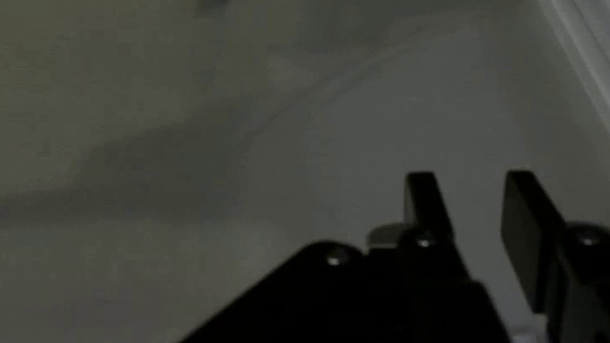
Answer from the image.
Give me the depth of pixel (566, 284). 4.7 inches
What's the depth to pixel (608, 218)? 10.6 inches
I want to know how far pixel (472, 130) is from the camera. 13.0 inches
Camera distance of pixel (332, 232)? 11.7 inches
